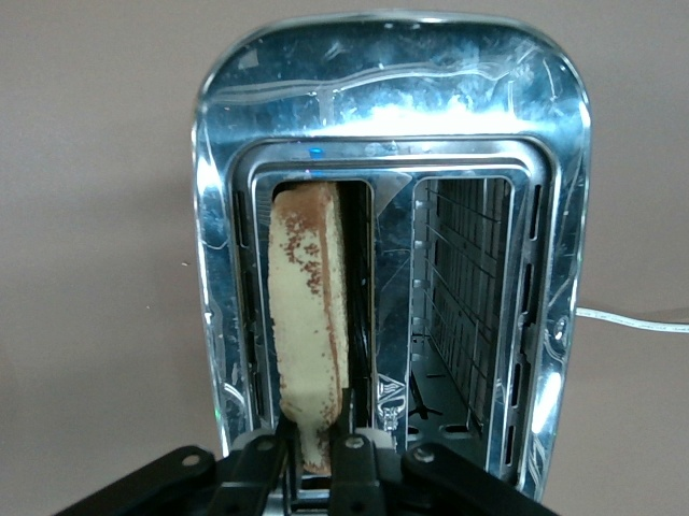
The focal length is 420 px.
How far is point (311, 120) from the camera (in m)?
0.143
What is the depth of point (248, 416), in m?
0.177
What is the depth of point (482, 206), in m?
0.188
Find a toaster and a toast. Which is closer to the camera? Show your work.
Toaster: pixel (394, 258), depth ≈ 15.9 cm
Toast: pixel (310, 332), depth ≈ 12.9 cm
Depths: 12.9 < 15.9
Closer: toast
